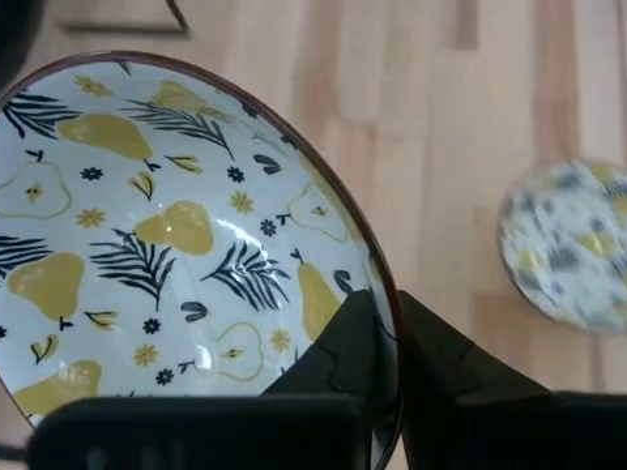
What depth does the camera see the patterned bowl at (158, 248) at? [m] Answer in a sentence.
The patterned bowl at (158, 248) lies at roughly 0.158 metres from the camera.

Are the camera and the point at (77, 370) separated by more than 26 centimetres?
no

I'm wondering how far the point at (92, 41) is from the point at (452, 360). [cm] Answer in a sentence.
Taking depth into account, the point at (452, 360) and the point at (92, 41) are 52.4 centimetres apart.

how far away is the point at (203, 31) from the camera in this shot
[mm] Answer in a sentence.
From where the picture was taken, the point at (203, 31) is about 448 millimetres away.

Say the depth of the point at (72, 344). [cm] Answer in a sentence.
The point at (72, 344) is at a depth of 15.8 centimetres.

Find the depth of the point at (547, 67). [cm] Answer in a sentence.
Measured from the camera, the point at (547, 67) is 38.1 centimetres away.

